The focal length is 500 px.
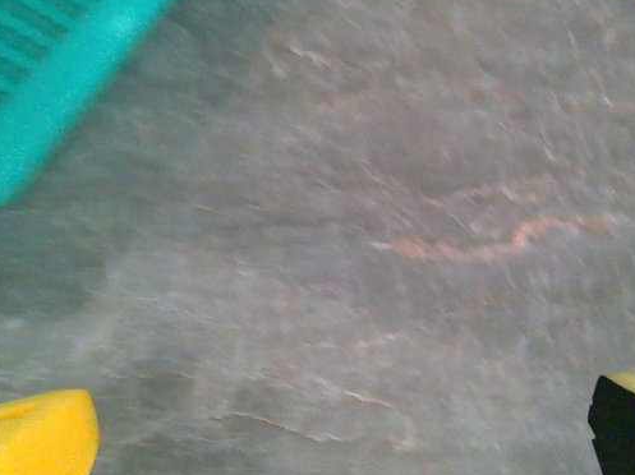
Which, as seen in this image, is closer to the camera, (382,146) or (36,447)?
(36,447)

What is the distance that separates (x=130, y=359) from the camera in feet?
0.75

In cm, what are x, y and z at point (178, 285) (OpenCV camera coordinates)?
(-6.6, 2.2, 24.1)

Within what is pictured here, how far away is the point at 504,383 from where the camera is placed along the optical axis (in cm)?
27.6

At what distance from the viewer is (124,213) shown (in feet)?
0.79

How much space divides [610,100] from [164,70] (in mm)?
313

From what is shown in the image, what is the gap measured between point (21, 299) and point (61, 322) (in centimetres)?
2.0

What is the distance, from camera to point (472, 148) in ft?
1.02

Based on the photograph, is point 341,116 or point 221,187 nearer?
point 221,187

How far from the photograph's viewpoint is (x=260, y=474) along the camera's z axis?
0.756 feet

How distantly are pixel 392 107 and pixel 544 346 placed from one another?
0.17m

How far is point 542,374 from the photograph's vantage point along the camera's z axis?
0.28 meters

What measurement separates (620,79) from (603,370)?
22.1 centimetres

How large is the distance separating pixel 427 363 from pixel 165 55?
0.707 ft

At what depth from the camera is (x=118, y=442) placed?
0.22m

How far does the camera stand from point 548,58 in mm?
352

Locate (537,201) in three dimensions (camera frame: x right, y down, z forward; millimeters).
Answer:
(141, -23, 315)

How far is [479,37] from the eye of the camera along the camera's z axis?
1.106 feet

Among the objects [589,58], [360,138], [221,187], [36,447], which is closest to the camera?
[36,447]

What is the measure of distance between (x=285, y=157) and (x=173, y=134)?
0.195 ft

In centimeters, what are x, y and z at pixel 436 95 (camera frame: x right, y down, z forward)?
(7.6, -9.1, 31.3)

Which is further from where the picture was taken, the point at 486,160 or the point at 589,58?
the point at 589,58

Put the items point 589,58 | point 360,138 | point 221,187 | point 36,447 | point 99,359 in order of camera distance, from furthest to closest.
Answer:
point 589,58 → point 360,138 → point 221,187 → point 99,359 → point 36,447
